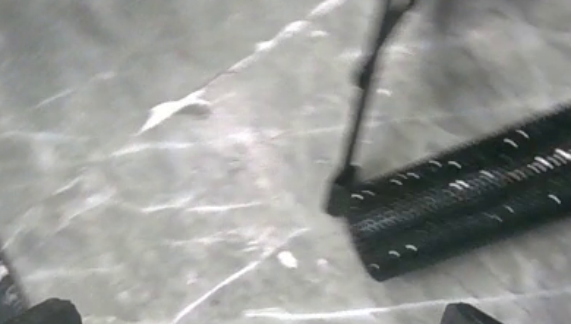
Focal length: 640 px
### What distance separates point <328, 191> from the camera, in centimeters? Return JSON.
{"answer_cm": 27.2}

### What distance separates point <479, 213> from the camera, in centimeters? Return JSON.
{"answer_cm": 23.7}

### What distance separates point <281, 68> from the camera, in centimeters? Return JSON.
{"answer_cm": 27.9}

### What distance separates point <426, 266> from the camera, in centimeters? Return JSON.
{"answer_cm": 24.6}

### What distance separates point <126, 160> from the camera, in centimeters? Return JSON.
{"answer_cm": 30.1}

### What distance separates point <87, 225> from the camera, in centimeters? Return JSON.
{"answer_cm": 30.6}

